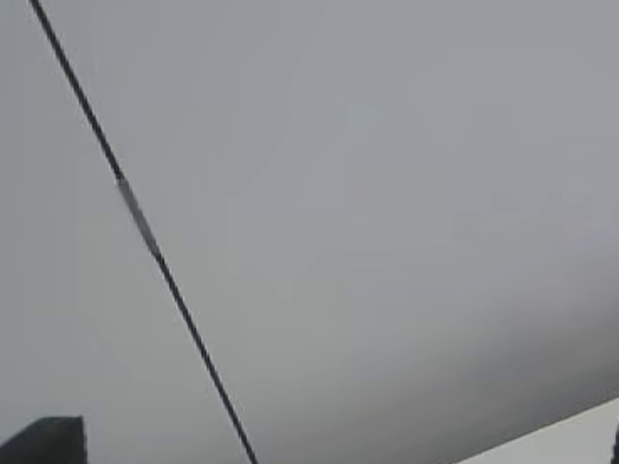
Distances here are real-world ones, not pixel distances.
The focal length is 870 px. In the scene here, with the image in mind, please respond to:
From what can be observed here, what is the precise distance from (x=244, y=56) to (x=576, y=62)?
0.173 meters

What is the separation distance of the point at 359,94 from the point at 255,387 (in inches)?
6.95

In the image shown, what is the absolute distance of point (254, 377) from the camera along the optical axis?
19.19 inches

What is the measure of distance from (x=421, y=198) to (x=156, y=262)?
142 mm

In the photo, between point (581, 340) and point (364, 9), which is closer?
point (364, 9)

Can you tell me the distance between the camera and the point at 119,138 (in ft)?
1.351

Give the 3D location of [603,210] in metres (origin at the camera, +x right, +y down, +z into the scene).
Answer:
(0.168, -0.013, 0.491)

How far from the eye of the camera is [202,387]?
48.0 cm

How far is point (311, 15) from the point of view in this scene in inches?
16.01

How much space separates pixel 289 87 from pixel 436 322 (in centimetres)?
16.8

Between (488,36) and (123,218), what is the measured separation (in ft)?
0.659

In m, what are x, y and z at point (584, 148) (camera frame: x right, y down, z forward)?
(0.151, -0.046, 0.471)

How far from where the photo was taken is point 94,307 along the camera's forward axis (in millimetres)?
445

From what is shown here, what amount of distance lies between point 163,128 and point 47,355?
0.135m

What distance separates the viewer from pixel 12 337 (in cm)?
44.3

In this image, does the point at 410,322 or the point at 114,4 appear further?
the point at 410,322

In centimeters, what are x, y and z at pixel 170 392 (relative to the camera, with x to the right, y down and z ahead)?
(-7.6, 8.8, 47.7)

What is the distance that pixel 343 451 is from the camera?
1.721ft

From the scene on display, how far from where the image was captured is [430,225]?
1.545 ft

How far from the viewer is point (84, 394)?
46.5 centimetres
